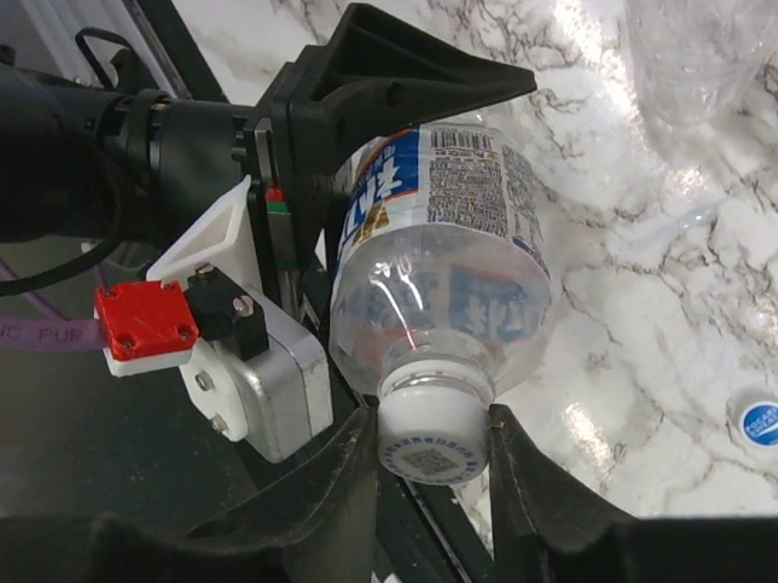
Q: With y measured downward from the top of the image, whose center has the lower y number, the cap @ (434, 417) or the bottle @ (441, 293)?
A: the bottle
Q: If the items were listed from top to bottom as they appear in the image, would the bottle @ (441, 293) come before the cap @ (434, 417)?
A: yes
